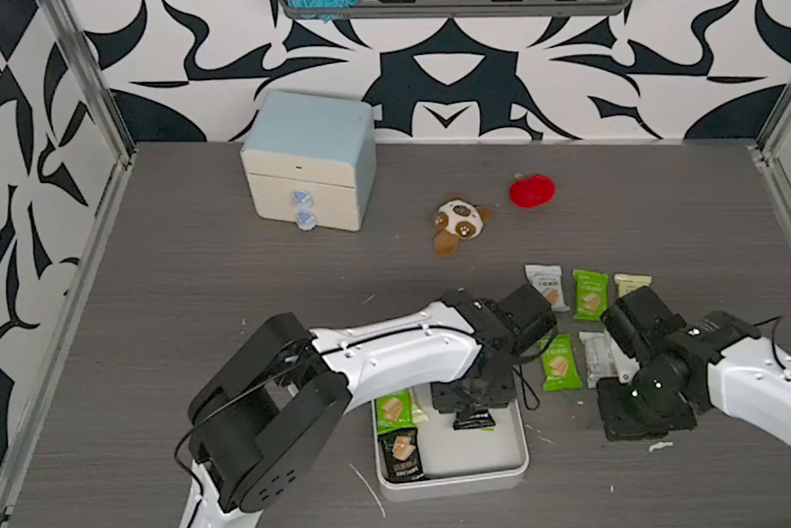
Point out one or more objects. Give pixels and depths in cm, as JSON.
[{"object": "brown white plush toy", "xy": [458, 218], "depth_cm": 108.2}, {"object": "red plush heart", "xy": [535, 191], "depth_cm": 113.7}]
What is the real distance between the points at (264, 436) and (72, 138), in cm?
79.3
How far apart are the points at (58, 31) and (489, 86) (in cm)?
68.5
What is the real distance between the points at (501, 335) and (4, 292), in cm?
70.0
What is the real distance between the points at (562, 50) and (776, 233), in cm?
46.0
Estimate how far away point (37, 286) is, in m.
1.006
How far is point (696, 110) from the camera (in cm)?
121.2
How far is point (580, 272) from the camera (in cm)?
104.1
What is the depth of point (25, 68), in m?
0.950
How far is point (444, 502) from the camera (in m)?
0.840
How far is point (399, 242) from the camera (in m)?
1.088
